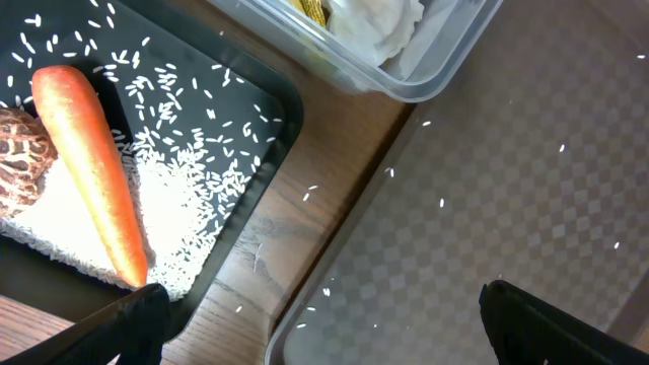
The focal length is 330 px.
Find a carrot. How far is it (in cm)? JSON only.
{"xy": [66, 100], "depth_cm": 18.4}
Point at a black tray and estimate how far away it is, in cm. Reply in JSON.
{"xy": [44, 283], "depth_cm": 20.6}
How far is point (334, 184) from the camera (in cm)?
24.5
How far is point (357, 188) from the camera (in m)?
0.249
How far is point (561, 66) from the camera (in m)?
0.261
